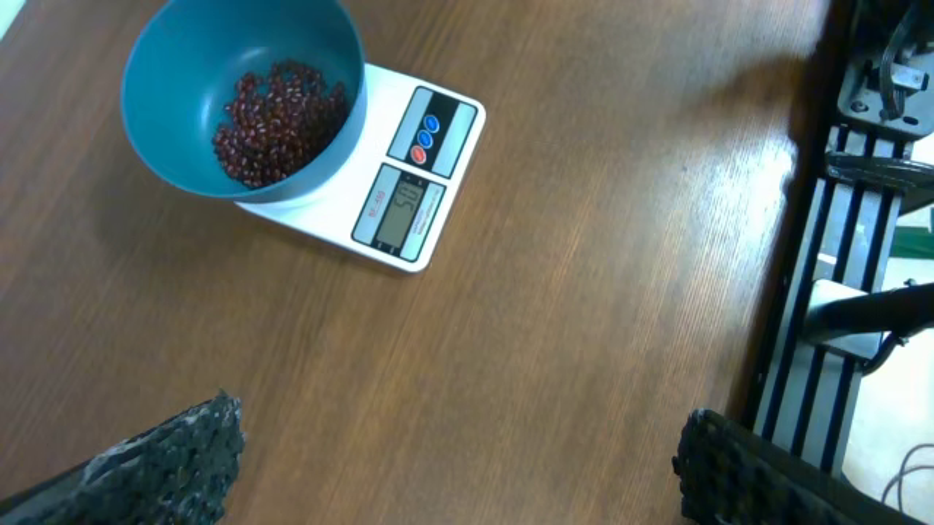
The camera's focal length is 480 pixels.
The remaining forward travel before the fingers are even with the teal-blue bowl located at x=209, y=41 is 32.5 centimetres.
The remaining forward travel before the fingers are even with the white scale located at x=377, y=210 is 28.4 centimetres.
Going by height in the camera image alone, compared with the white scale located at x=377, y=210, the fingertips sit lower.
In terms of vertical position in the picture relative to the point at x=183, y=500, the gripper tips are further up.
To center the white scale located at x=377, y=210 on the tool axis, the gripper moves 7.2 centimetres left and 5.5 centimetres down.
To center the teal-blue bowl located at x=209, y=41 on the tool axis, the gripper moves 19.8 centimetres left and 6.7 centimetres up.
